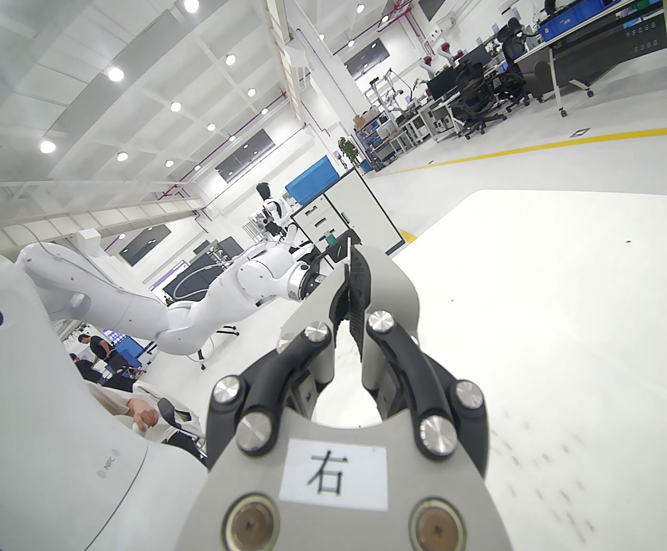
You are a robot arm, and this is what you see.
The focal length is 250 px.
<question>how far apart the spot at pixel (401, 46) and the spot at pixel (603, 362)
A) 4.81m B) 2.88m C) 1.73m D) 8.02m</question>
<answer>D) 8.02m</answer>
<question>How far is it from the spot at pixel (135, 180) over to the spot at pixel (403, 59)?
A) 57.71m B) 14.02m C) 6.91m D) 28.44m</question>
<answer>C) 6.91m</answer>
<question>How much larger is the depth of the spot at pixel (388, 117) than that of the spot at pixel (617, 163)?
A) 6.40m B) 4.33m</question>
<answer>B) 4.33m</answer>
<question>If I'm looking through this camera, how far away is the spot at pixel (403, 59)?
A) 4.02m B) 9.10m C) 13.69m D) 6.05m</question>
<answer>D) 6.05m</answer>
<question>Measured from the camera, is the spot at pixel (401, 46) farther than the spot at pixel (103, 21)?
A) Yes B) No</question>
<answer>A) Yes</answer>
